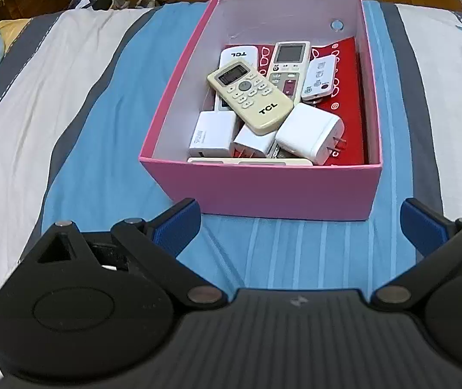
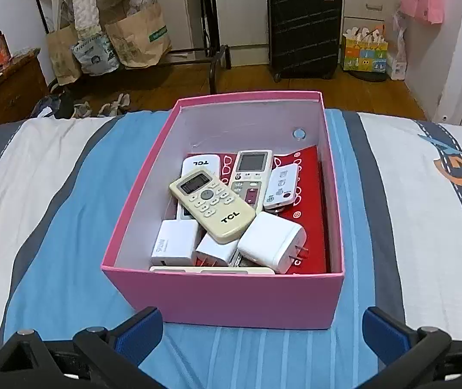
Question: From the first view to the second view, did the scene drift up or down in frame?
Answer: Down

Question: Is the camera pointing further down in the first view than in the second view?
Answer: Yes

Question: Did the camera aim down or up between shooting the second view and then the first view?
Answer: Down

